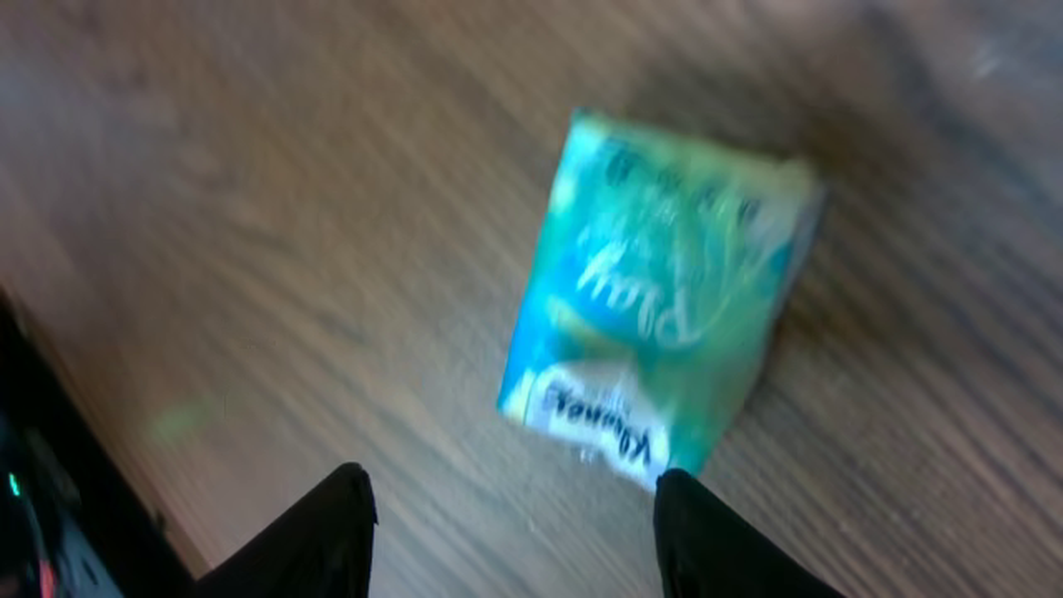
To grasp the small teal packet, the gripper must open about 50 mm.
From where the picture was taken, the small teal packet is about 100 mm away.
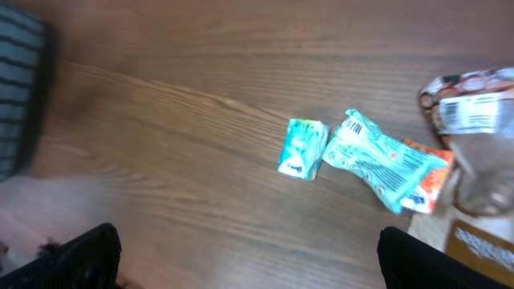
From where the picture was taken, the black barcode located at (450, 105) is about 273 mm away.
